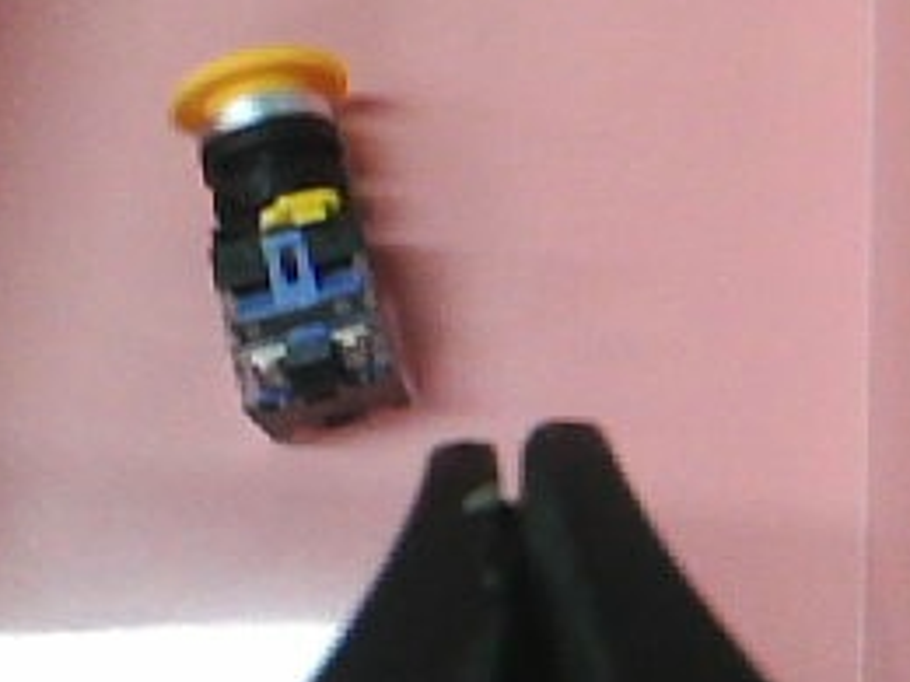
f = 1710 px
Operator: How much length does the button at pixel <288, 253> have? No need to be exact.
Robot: approximately 79 mm
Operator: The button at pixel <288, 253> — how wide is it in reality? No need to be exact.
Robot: approximately 31 mm
